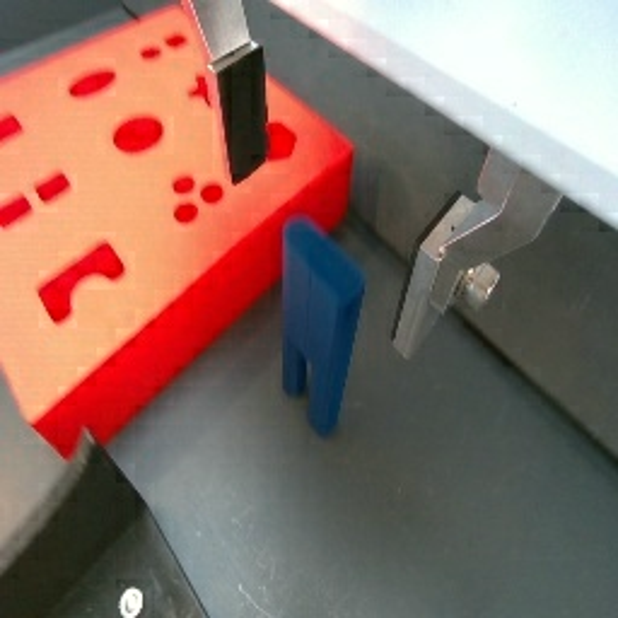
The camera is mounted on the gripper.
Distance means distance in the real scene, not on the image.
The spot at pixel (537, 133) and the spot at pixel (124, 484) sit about 18 centimeters from each other.
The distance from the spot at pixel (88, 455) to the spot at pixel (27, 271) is 11 centimeters.
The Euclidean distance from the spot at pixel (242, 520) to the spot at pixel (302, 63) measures 27 centimeters.
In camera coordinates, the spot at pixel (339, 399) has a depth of 20 centimeters.
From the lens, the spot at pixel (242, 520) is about 20 centimeters away.
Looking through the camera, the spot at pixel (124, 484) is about 17 centimeters away.
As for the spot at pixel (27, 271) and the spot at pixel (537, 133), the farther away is the spot at pixel (27, 271).
